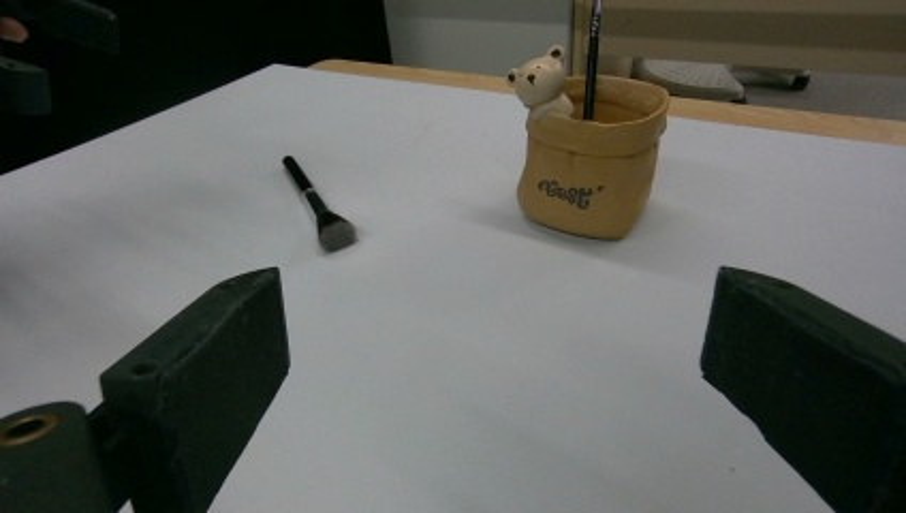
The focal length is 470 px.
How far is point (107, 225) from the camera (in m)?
0.368
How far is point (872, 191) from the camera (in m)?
0.293
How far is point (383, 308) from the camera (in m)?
0.261
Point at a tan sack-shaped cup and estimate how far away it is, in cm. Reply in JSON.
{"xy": [592, 174], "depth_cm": 25.6}
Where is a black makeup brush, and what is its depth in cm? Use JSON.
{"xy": [319, 204], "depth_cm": 33.4}
